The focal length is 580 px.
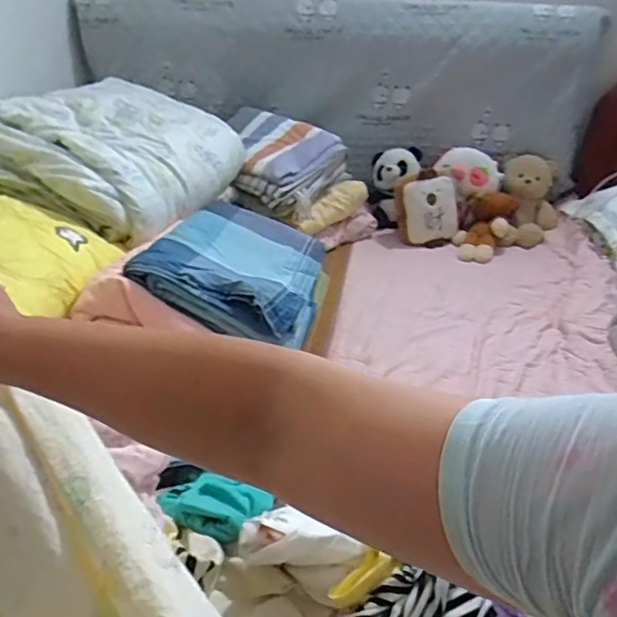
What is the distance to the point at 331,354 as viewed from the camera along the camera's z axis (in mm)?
1201

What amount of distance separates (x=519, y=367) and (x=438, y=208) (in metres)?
0.613

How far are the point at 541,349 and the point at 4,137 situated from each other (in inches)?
43.62

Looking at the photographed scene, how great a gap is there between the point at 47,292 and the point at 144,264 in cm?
14.2

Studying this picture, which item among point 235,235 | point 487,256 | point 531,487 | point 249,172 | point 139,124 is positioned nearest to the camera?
point 531,487

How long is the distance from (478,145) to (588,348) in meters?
0.845

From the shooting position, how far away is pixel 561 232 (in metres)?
1.667

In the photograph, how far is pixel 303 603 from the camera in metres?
0.669

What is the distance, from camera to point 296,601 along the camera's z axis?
0.669 meters

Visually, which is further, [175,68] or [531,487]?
[175,68]

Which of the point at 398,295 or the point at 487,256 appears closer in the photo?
the point at 398,295

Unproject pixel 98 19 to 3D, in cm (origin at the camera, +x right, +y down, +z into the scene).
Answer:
(-56.1, -77.3, 162.0)

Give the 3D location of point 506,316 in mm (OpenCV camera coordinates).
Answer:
(453, 18, 1316)

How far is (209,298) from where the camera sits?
0.886 metres

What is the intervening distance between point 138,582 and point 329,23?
154.7 centimetres

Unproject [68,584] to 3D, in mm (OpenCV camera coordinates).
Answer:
(-192, 221, 465)

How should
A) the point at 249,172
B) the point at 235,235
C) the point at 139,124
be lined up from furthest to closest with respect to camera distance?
the point at 249,172
the point at 139,124
the point at 235,235

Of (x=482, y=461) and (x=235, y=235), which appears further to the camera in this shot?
(x=235, y=235)

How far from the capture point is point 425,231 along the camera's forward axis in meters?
1.652

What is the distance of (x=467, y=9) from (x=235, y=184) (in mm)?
814

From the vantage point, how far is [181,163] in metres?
1.236

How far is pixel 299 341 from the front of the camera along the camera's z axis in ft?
3.098

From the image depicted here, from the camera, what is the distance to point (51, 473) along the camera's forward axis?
474mm
